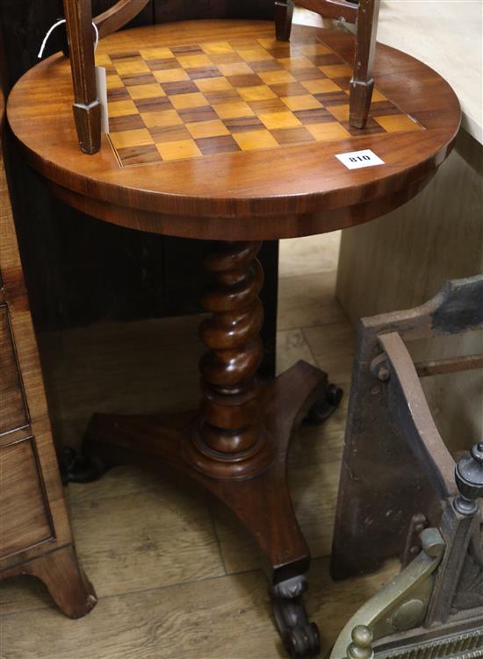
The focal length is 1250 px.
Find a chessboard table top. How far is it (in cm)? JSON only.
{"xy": [236, 130], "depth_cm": 149.4}
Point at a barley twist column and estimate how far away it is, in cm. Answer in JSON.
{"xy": [232, 367], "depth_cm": 174.0}
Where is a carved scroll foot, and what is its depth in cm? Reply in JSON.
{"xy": [81, 466], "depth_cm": 194.5}
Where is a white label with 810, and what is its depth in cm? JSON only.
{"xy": [359, 159], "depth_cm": 143.1}
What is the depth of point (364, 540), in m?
1.735
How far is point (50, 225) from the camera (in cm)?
193.2
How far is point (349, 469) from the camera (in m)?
1.621
